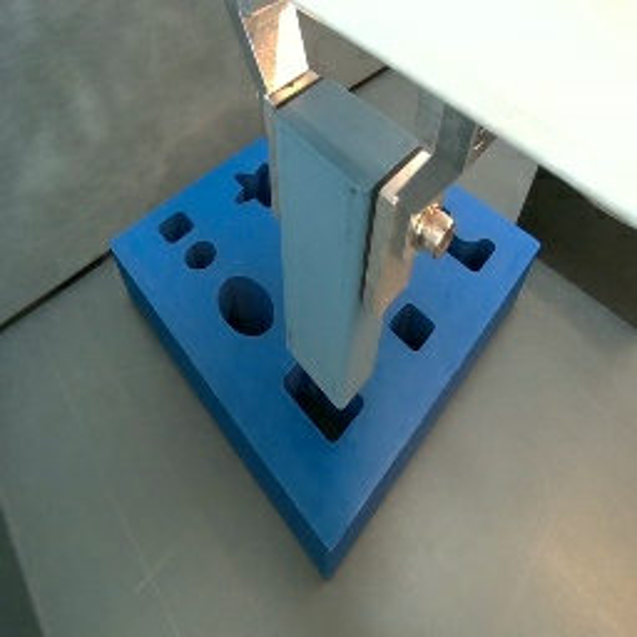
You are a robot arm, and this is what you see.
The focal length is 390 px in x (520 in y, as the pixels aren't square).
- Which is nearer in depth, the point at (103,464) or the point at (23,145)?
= point at (103,464)
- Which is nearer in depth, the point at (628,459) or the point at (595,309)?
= point at (628,459)
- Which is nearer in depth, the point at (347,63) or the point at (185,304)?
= point at (185,304)
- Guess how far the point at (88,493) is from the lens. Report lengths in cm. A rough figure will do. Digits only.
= 25
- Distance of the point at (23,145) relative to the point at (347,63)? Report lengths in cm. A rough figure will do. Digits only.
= 35
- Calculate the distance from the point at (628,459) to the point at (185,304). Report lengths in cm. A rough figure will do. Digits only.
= 30
